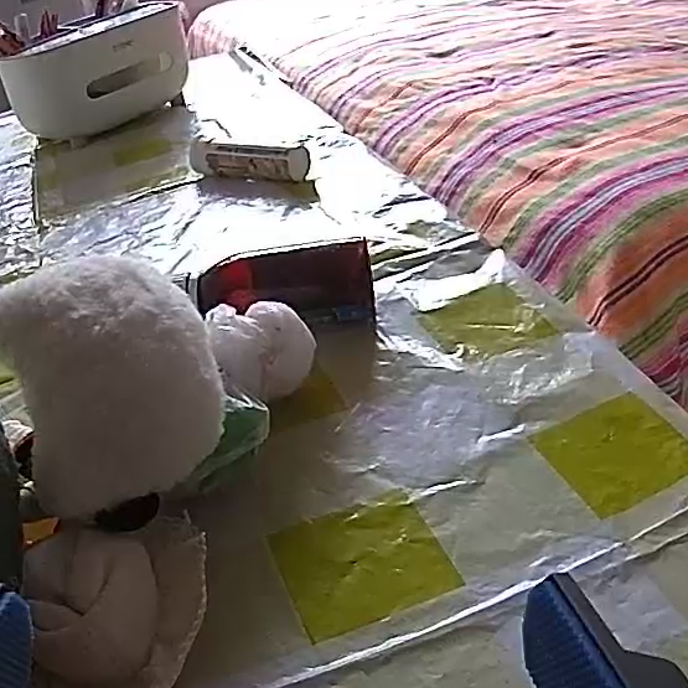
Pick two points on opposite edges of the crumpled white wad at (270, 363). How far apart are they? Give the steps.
True span ≈ 4.1 cm
Edges: (248, 306), (283, 397)
Span in pixels = √((283 − 248)² + (397 − 306)²) = 97 px
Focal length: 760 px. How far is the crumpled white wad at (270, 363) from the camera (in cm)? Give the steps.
Depth = focal length × true span ÷ span in pixels = 760 × 4.1 ÷ 97 = 32.1 cm
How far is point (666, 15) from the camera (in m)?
0.91
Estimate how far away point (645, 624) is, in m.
0.22
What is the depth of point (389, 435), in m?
0.32
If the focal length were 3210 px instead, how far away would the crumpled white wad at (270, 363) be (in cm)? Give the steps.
Depth = focal length × true span ÷ span in pixels = 3210 × 4.1 ÷ 97 = 135.7 cm
